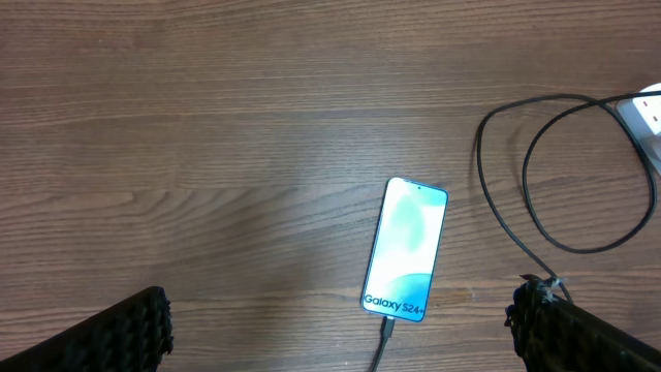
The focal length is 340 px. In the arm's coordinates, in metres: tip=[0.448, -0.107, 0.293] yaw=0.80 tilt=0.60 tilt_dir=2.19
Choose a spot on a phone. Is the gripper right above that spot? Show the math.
Phone: at (407, 241)
Going straight down, the gripper lands at: (299, 249)
Offset right in the picture ~ 0.125 m
Offset up in the picture ~ 0.009 m
Picture right, in the arm's axes = (cos(yaw), sin(yaw)) = (cos(0.80), sin(0.80)) = (0.697, 0.717)
Picture up, in the arm's axes = (-sin(yaw), cos(yaw)) = (-0.717, 0.697)
Move = offset right * picture right + offset up * picture up = 0.125 * (0.697, 0.717) + 0.009 * (-0.717, 0.697) = (0.081, 0.096) m
Target = tip + move = (0.448, -0.107) + (0.081, 0.096) = (0.529, -0.011) m
Length of the move = sqrt(0.081**2 + 0.096**2) = 0.126 m
Lined up (within 0.02 m)? 0.126 >= 0.02, so no
